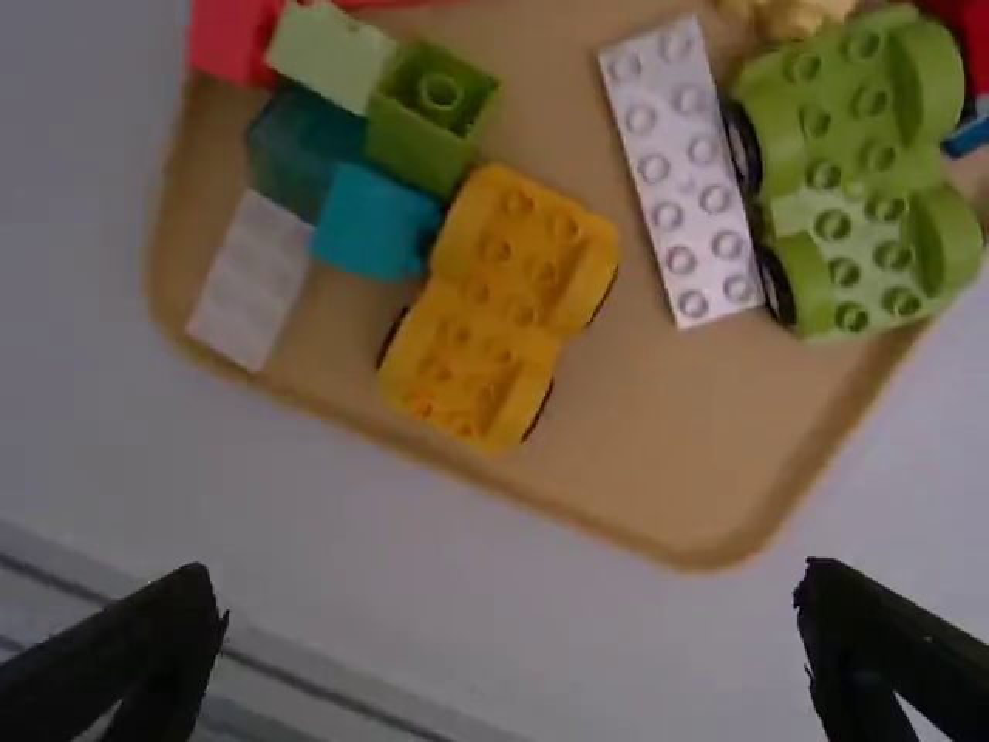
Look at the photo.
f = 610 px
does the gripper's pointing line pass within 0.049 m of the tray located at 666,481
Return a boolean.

False

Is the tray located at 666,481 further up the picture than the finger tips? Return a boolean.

True

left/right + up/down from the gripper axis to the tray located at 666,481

0.065 m to the right, 0.075 m down

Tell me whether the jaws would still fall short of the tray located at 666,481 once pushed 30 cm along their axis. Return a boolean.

False

